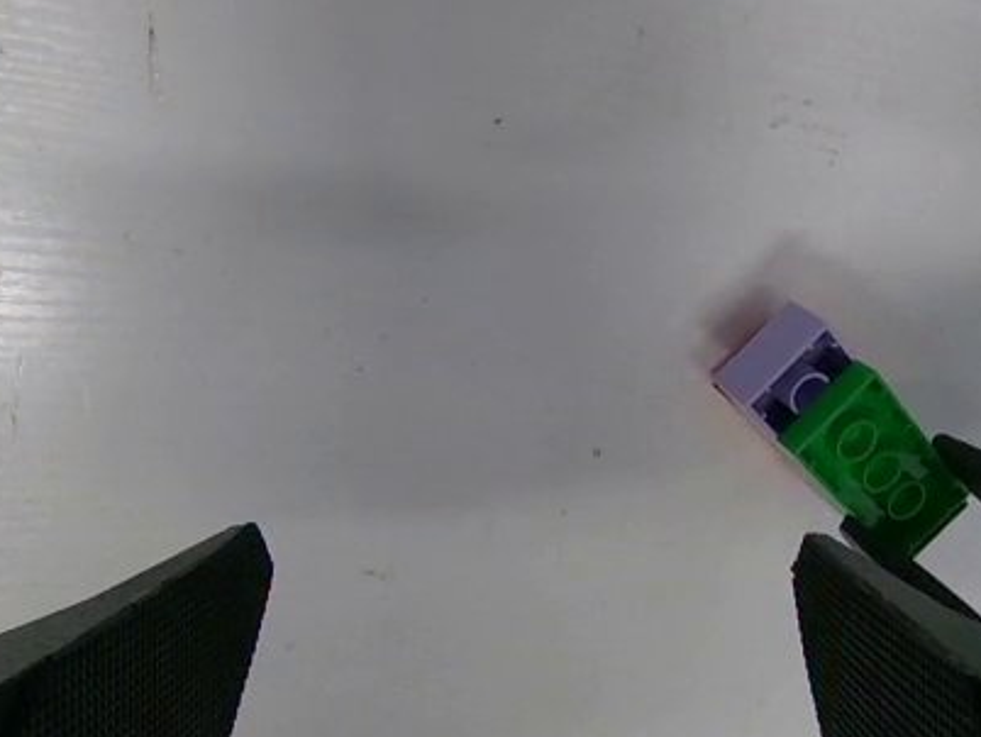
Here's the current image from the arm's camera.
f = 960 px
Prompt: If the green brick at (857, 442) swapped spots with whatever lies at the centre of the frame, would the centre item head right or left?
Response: right

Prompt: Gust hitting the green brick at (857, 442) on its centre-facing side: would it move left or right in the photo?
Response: right

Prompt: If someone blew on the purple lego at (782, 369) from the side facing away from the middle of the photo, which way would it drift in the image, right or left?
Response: left

